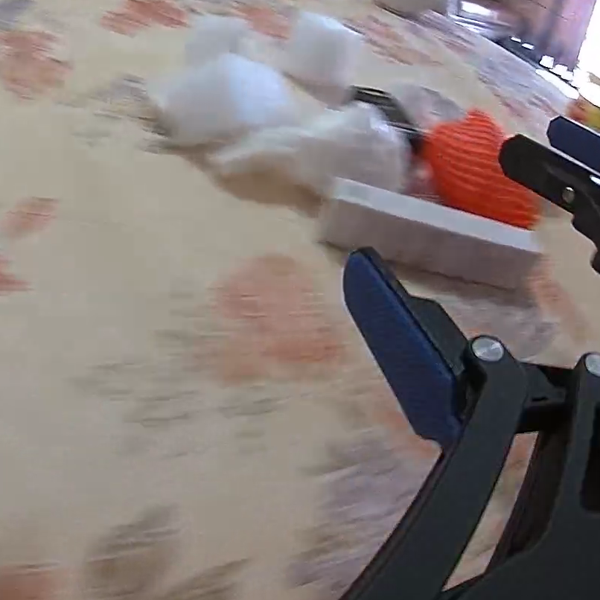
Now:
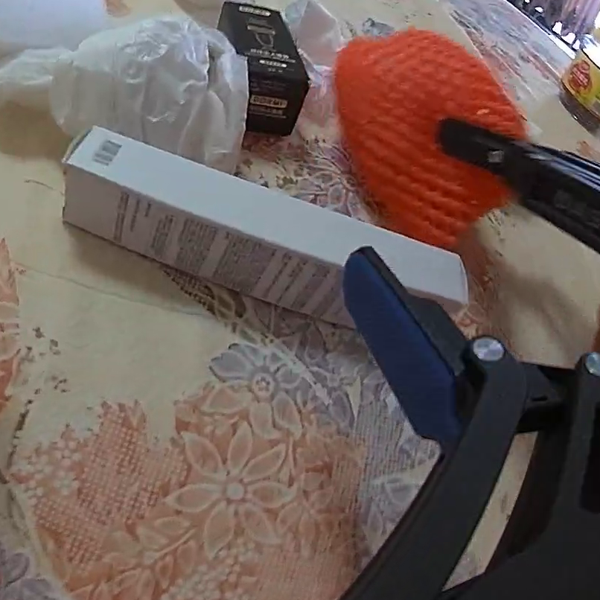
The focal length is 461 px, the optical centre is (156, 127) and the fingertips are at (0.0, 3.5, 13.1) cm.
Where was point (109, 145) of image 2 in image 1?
[356, 189]
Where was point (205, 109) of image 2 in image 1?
[393, 163]
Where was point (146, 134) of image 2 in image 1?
[366, 180]
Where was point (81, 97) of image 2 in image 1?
[322, 160]
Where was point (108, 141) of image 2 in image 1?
[353, 186]
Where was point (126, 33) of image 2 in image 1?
[342, 116]
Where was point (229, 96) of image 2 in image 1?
[399, 154]
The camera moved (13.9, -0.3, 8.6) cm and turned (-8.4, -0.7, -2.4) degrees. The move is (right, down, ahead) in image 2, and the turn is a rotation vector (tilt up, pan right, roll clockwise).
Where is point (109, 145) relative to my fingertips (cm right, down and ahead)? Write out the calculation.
In image 1: (356, 189)
Lens distortion: too large to triangulate
Depth ≈ 17.2 cm
Right of the camera = (x - centre x) × depth / focal length = (109 - 156) × 17.2 / 461 = -1.8 cm
Down from the camera = (y - centre y) × depth / focal length = (145 - 127) × 17.2 / 461 = 0.7 cm
Offset = (right, down, depth) - fingertips = (-1.8, 0.7, 17.2) - (0.0, 3.5, 13.1) = (-1.8, -2.8, 4.1) cm
Between the fingers? no
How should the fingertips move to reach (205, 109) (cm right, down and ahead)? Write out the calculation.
In image 1: (393, 163)
Lens distortion: too large to triangulate
Depth ≈ 19.0 cm
Right of the camera = (x - centre x) × depth / focal length = (205 - 156) × 19.0 / 461 = 2.0 cm
Down from the camera = (y - centre y) × depth / focal length = (109 - 127) × 19.0 / 461 = -0.7 cm
Offset = (right, down, depth) - fingertips = (2.0, -0.7, 19.0) - (0.0, 3.5, 13.1) = (2.0, -4.2, 5.9) cm
Between the fingers? no
